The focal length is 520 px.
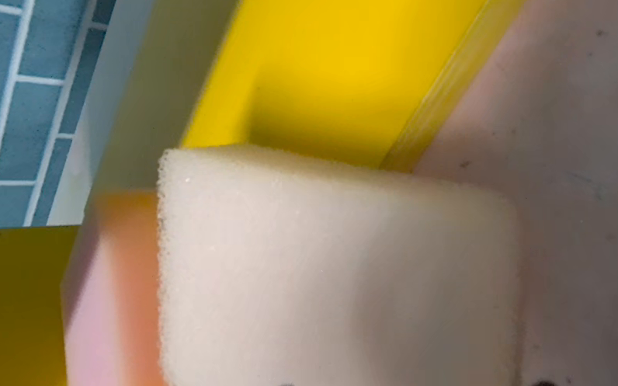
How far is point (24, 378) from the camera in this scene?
13.07 inches

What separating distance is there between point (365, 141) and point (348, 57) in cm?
2.5

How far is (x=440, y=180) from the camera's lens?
13.4 cm

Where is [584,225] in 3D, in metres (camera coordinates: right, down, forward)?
(0.058, 0.007, 0.104)

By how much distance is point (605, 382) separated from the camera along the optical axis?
102 millimetres

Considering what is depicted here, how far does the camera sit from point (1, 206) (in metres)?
0.596

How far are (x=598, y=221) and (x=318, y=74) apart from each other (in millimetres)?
94

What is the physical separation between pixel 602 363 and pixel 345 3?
0.110m

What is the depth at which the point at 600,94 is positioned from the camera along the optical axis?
0.100 m

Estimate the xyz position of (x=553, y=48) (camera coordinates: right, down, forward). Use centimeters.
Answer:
(5.5, -3.0, 10.8)

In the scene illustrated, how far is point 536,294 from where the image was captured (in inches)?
4.49

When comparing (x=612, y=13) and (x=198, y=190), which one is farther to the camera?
(x=198, y=190)

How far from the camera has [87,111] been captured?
471 millimetres

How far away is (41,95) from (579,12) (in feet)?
1.657

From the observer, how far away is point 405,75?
132 millimetres

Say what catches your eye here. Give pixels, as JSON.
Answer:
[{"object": "whitish sponge", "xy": [333, 269]}]

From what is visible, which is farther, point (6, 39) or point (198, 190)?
point (6, 39)

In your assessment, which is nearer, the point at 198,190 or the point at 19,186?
the point at 198,190
